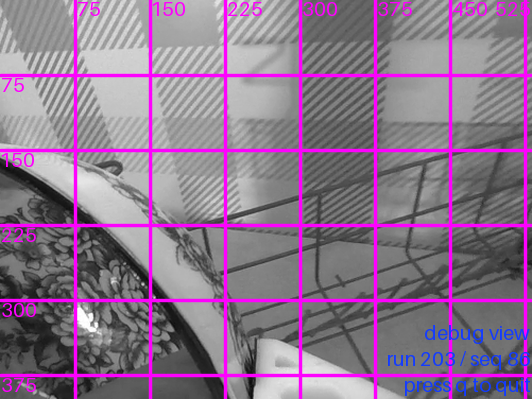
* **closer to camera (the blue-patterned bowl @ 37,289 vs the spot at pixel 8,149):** The spot at pixel 8,149
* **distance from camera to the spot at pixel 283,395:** 6.8 cm
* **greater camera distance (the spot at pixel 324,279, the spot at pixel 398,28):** The spot at pixel 324,279
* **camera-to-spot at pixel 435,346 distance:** 41.0 cm
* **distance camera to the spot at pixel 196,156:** 54.7 cm
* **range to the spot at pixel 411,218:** 50.9 cm
